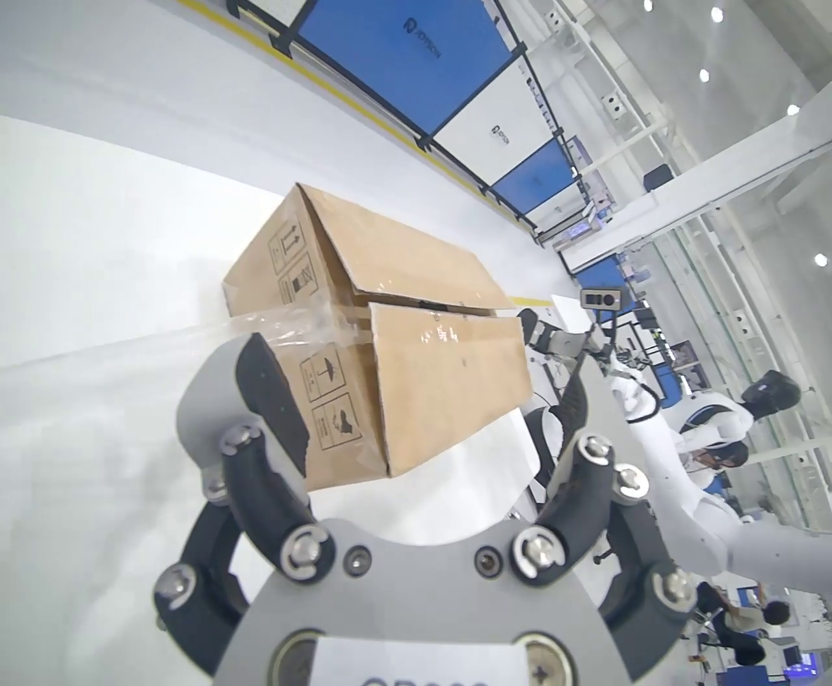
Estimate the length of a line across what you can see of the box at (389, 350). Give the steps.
True size ≈ 24.1 cm
Opposite edges: (318, 190), (436, 454)
Apparent size = sqrt((436 - 318)^2 + (454 - 190)^2) = 289 px
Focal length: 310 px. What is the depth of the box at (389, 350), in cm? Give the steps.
Distance = focal length * true size / apparent size = 310 * 24.1 / 289 = 25.9 cm
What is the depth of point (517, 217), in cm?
490.0
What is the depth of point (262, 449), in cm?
7.8
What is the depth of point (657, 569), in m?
0.061
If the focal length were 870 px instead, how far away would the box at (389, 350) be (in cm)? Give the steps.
Distance = focal length * true size / apparent size = 870 * 24.1 / 289 = 72.6 cm
